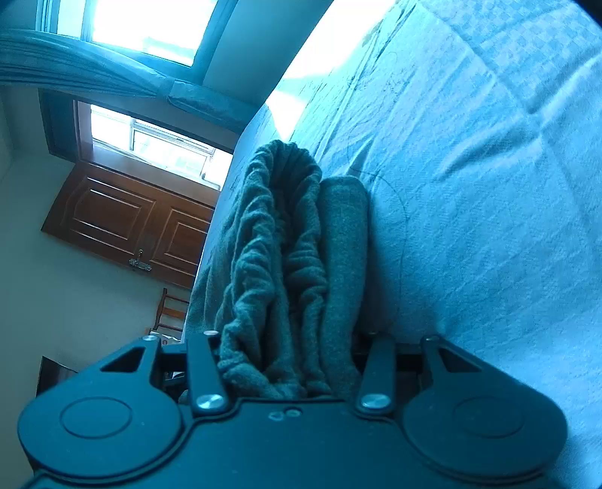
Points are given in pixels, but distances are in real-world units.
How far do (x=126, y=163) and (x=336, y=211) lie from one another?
9.259 ft

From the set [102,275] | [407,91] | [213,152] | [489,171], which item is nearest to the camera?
[489,171]

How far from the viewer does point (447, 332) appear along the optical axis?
0.279 feet

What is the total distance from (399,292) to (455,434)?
0.076 metres

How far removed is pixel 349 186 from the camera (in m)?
0.126

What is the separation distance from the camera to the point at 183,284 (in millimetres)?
2198

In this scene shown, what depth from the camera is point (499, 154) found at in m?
0.080

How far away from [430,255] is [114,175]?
2785 mm

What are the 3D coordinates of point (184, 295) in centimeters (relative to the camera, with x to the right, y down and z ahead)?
(-93.1, 31.8, 221.3)

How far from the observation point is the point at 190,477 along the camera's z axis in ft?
0.114

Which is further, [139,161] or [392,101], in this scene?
[139,161]

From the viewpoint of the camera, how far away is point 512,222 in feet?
0.233

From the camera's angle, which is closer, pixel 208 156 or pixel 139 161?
pixel 139 161

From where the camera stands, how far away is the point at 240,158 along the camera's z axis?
0.982 meters

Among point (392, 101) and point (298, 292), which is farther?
point (392, 101)

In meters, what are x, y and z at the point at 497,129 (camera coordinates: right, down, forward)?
(0.079, -0.051, 0.081)

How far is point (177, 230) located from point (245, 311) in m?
2.444

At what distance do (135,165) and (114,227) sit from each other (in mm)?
673

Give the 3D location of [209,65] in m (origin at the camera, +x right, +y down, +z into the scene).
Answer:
(-0.495, -1.103, 1.281)

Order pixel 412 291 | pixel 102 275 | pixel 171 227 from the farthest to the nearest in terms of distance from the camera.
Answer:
pixel 171 227, pixel 102 275, pixel 412 291

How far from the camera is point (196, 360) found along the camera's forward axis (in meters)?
0.075

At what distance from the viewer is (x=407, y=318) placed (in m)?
0.105

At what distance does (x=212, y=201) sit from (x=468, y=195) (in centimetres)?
264.8
